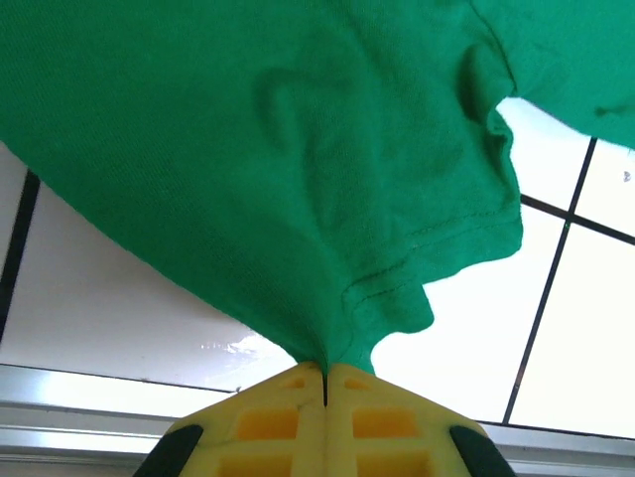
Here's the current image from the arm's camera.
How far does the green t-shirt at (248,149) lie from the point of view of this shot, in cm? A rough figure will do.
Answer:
12
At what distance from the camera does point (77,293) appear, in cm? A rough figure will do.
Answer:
12
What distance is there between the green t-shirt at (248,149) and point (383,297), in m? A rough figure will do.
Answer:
0.07
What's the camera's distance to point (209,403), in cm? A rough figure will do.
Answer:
14
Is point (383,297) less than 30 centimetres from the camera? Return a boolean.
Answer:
True
